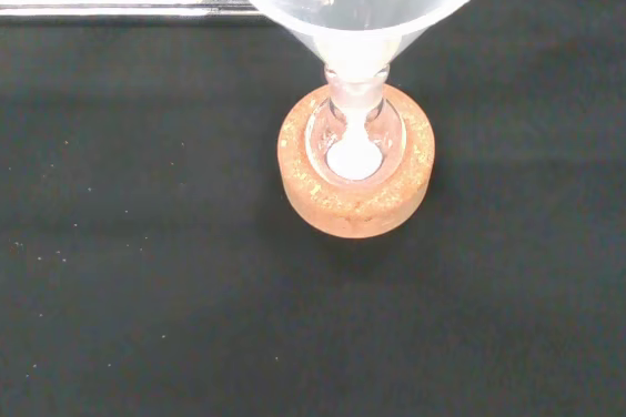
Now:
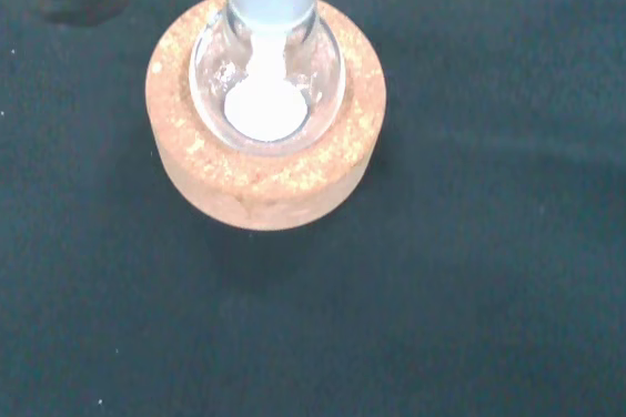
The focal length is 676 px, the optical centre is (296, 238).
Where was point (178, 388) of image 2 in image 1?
[323, 345]
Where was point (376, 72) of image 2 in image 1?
[426, 124]
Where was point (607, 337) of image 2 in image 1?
[611, 281]
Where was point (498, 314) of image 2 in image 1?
[532, 274]
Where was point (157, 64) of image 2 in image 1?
[283, 141]
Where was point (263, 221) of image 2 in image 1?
[363, 231]
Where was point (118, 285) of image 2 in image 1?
[275, 285]
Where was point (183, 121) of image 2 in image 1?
[305, 174]
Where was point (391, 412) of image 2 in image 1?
[465, 346]
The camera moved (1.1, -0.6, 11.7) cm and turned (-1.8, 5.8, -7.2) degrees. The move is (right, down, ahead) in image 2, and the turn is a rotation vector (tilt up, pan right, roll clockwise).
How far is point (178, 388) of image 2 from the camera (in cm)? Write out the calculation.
Match in image 1: (323, 345)
Lens distortion: small
Without the rotation = (323, 345) rotated by (1.8, -5.8, 7.2) degrees = (242, 322)
Parallax in y = 322 - 388 = -66 px
Pixels from centre = 322 - 238 = 84 px
Depth = (focal length · move down - pixels from centre · move ahead) / parallax = (676 · (-0.6) - 84 · 11.7) / (-66) = (-405.6 - 982.8) / (-66) = -1388.4 / (-66) = 21.0 cm
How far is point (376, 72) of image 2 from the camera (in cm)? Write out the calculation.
Match in image 1: (426, 124)
Lens distortion: small
Without the rotation = (426, 124) rotated by (1.8, -5.8, 7.2) degrees = (371, 117)
Parallax in y = 117 - 72 = 45 px
Pixels from centre = 117 - 238 = -121 px
Depth = (focal length · move down - pixels from centre · move ahead) / parallax = (676 · (-0.6) - (-121) · 11.7) / 45 = (-405.6 - (-1415.7)) / 45 = 1010.1 / 45 = 22.4 cm
